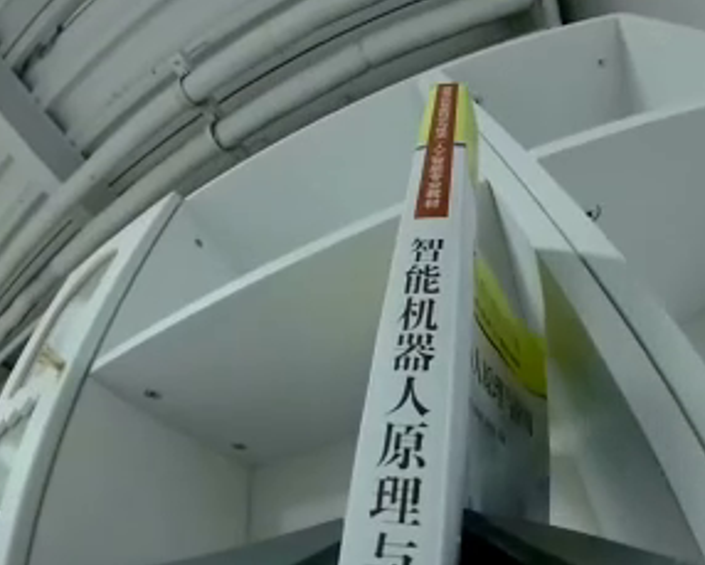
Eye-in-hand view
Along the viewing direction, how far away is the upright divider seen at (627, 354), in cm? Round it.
11

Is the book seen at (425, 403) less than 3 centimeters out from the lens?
no

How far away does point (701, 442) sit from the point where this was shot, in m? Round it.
0.08

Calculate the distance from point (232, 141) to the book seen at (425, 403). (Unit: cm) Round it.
120

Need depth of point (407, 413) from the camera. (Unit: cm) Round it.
7

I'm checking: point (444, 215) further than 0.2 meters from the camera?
no

